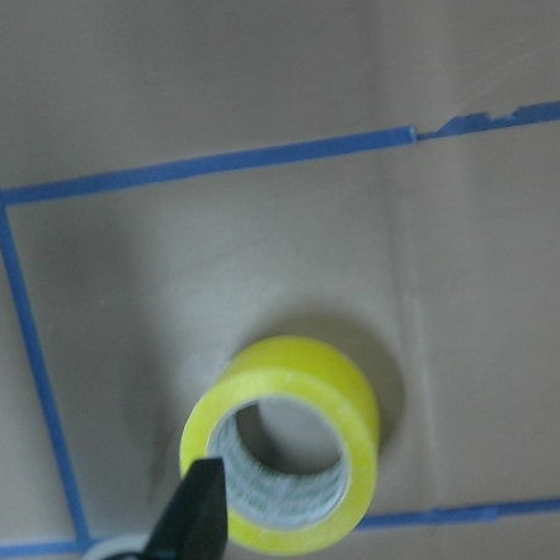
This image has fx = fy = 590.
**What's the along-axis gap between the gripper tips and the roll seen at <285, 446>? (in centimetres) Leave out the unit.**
20.8

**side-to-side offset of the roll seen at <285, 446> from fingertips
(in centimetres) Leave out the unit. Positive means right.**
-5.9

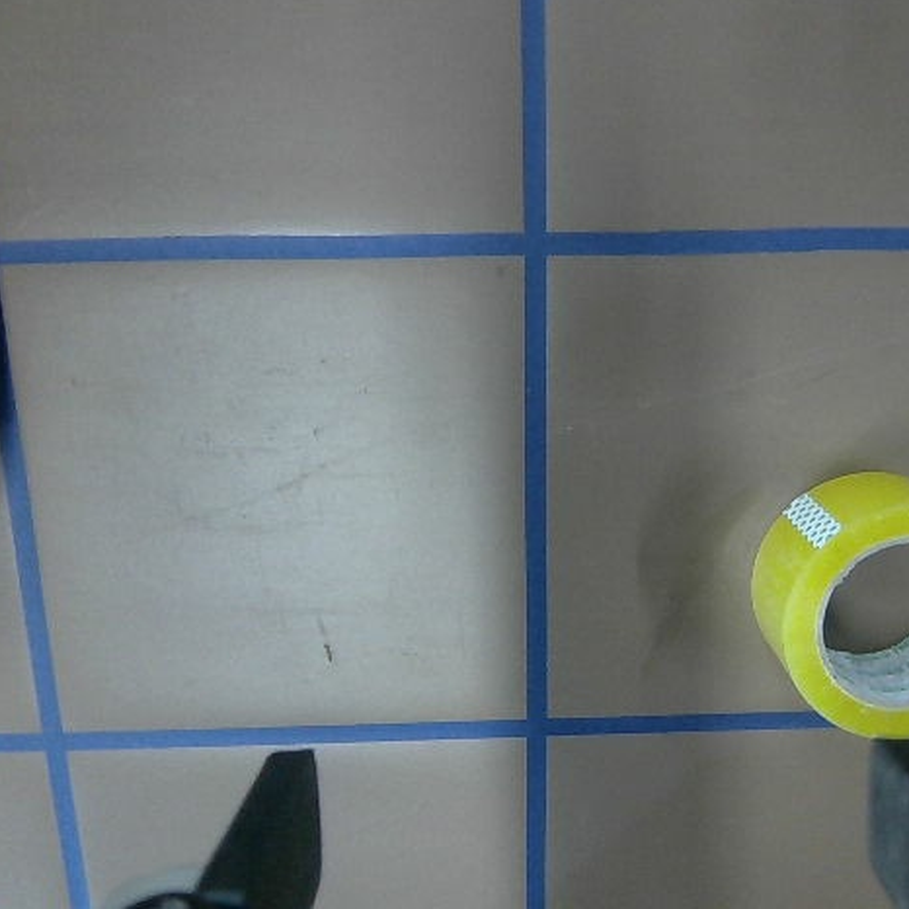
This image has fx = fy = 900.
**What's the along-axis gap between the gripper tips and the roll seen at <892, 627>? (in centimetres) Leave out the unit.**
28.3

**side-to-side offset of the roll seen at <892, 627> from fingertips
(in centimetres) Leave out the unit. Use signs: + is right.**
+17.5

